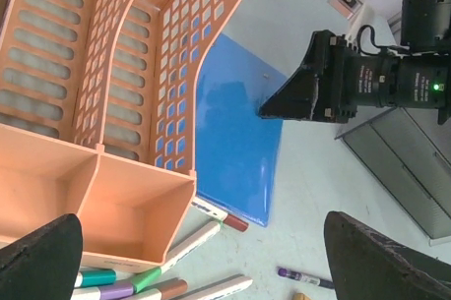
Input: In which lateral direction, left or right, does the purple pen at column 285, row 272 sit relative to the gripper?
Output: With respect to the fingers, the purple pen at column 285, row 272 is located on the right.
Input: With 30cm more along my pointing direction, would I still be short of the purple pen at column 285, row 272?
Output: No.
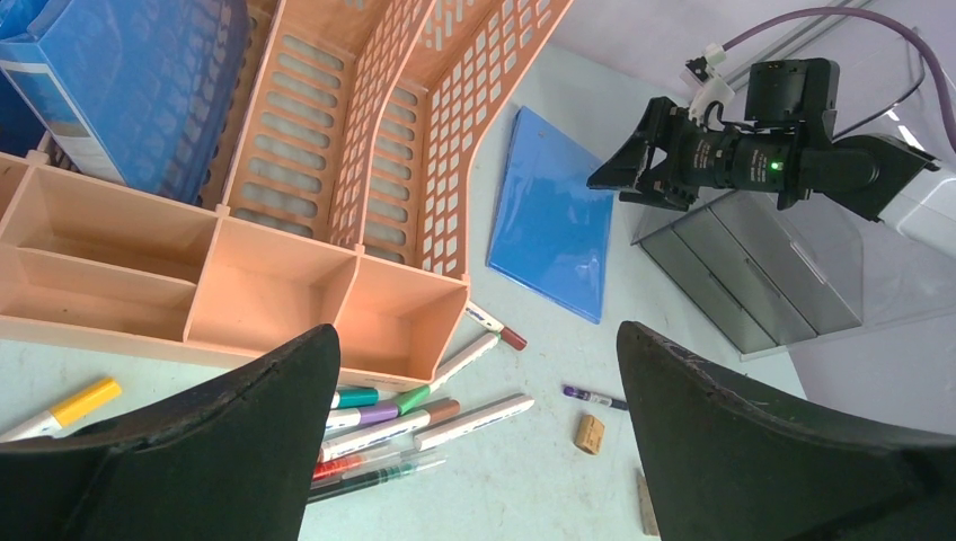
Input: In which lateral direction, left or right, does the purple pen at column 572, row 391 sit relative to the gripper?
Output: With respect to the fingers, the purple pen at column 572, row 391 is located on the right.
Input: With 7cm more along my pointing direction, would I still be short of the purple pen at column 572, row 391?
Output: Yes.
